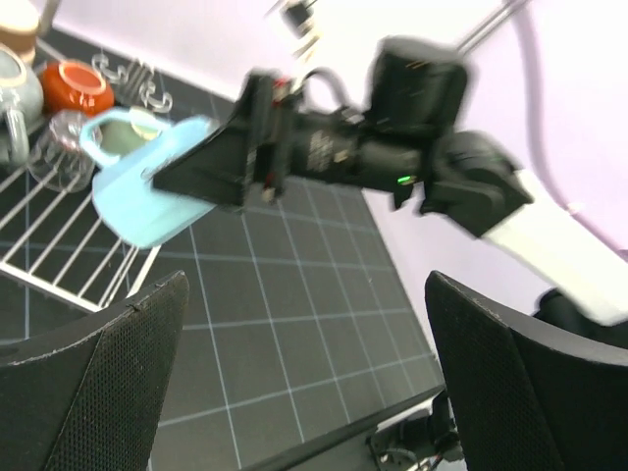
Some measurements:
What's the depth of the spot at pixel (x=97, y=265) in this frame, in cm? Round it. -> approx. 46 cm
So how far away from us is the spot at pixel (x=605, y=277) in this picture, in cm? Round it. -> approx. 34 cm
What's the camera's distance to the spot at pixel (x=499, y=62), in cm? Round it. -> approx. 90 cm
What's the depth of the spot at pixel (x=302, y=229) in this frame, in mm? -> approx. 789 mm
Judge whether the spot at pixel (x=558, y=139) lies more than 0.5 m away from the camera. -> yes
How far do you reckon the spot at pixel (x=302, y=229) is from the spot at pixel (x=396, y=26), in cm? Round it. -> approx. 51 cm
